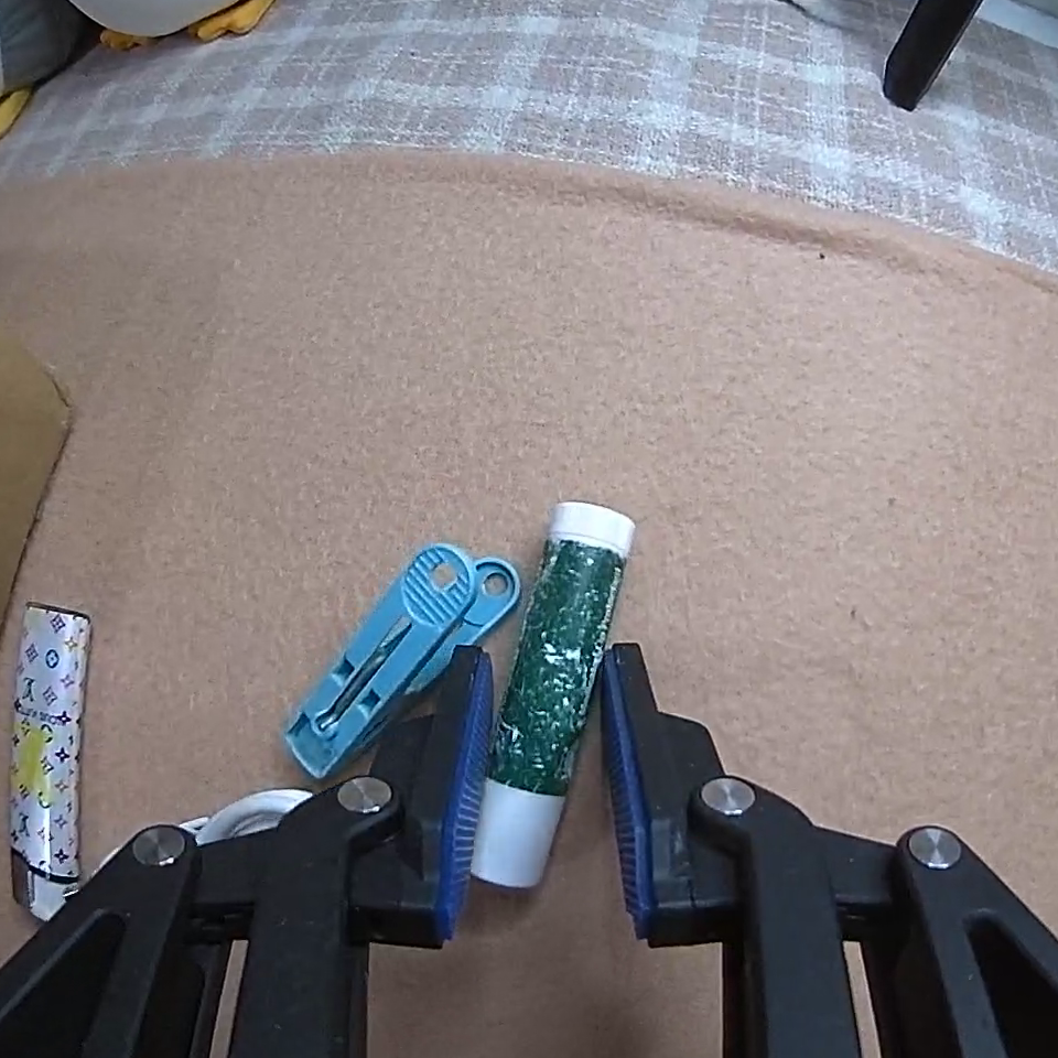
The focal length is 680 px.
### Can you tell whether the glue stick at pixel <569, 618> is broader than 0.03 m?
nope

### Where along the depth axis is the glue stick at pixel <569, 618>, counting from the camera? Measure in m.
0.116 m

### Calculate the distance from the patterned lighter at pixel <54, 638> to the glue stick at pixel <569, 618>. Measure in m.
0.124 m

